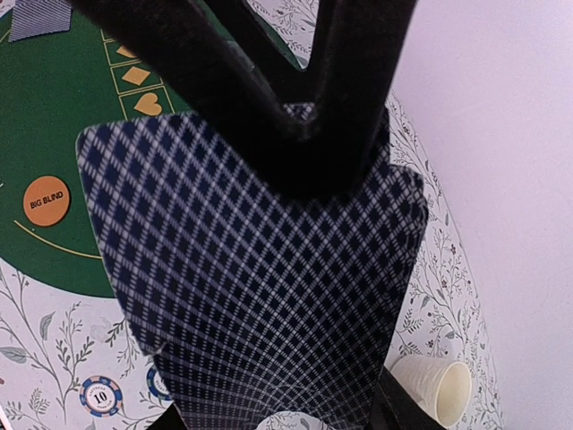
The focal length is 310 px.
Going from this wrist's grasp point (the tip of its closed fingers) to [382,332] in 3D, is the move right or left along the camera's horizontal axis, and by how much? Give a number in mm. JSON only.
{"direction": "right", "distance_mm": 20}

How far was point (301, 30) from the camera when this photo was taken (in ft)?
1.528

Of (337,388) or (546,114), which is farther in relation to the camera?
(546,114)

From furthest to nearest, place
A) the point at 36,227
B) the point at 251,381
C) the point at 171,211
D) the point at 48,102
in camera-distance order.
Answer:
the point at 48,102 > the point at 36,227 > the point at 251,381 > the point at 171,211

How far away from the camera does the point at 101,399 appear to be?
20.0 cm

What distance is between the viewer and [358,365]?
6.7cm

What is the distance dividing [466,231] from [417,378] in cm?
31.1

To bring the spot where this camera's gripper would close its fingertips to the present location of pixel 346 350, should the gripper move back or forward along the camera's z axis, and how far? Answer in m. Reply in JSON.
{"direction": "back", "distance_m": 0.028}

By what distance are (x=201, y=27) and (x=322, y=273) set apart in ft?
0.155

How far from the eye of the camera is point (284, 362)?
2.60 inches

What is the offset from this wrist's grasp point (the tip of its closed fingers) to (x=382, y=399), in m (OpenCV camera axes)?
(0.023, -0.004, -0.027)

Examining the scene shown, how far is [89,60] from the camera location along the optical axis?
0.900 feet

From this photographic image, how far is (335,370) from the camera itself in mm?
68

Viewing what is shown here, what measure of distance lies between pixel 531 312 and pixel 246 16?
0.619m

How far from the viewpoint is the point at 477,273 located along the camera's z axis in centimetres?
50.3

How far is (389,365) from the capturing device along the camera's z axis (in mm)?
360

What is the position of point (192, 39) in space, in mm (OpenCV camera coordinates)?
(-13, -24, 36)

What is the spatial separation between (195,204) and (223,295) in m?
0.017

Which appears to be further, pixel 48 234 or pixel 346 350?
pixel 48 234

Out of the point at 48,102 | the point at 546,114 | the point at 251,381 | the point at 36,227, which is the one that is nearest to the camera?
the point at 251,381

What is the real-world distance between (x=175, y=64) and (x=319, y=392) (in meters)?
0.083

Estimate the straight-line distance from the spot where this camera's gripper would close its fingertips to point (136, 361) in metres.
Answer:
0.210

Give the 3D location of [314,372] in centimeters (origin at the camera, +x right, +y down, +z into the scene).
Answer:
(0.7, 4.0, 6.9)

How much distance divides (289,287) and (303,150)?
2.6 cm

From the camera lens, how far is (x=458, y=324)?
1.500 ft

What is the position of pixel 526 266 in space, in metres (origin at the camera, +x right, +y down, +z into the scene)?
(0.417, 0.093, 0.415)

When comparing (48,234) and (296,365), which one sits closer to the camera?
(296,365)
